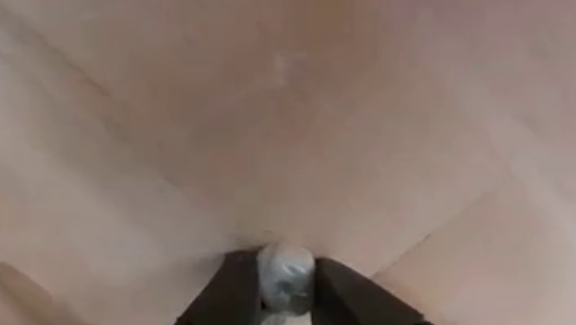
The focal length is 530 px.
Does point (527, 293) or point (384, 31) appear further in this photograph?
point (527, 293)

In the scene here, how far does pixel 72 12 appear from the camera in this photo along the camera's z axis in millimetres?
88

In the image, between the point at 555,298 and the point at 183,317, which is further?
the point at 555,298

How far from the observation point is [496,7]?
0.296ft

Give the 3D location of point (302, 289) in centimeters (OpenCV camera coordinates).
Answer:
(0.3, 2.5, 10.3)

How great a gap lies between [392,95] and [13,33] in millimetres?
67

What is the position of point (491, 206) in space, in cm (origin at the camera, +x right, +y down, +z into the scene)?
(3.9, 0.9, 10.5)

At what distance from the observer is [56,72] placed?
0.301 feet

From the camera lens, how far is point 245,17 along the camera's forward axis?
90mm

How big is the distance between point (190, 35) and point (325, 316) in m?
0.053

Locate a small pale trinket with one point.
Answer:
(286, 278)

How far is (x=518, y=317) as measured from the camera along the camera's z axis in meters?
0.115

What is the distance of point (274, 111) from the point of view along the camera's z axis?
0.315 feet

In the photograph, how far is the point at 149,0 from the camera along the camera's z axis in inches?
3.47

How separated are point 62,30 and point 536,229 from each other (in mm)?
96

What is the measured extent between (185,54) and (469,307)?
0.256ft

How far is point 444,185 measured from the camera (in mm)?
103

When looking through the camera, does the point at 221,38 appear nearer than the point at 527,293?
Yes
